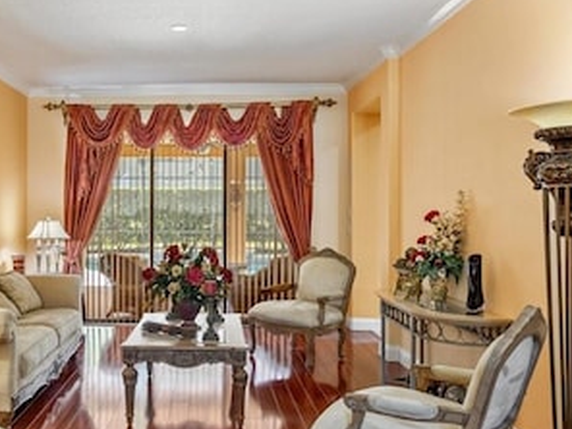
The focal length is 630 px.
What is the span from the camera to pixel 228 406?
14.4ft

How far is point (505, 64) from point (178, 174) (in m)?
4.52

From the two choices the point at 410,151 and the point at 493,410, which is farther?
the point at 410,151

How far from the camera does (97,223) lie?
7.23 metres

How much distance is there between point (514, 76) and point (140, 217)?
4909mm

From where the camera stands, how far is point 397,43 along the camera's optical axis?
5.85 m

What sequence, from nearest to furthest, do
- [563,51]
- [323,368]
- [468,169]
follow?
[563,51] < [468,169] < [323,368]

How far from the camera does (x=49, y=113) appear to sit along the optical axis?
7.13m

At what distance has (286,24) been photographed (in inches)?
201

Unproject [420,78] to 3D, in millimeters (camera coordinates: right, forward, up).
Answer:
(1087, 5584, 1148)

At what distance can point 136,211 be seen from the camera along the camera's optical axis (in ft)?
25.0

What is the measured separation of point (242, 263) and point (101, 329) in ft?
6.32

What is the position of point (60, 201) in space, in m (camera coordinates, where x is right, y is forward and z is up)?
(-2.70, 7.15, 0.15)

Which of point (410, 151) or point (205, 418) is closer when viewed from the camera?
point (205, 418)

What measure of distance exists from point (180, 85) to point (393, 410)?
17.9 feet

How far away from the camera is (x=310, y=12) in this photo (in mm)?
4835

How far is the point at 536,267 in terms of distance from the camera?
12.1 feet

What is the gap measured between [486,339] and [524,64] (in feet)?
5.21

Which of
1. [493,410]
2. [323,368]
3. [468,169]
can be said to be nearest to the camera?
[493,410]

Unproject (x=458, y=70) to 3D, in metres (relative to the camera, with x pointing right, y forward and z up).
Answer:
(1.19, 4.77, 1.02)

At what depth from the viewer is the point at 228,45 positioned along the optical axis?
5.67m

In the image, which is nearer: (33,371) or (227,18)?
(33,371)

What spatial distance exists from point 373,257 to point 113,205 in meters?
3.18
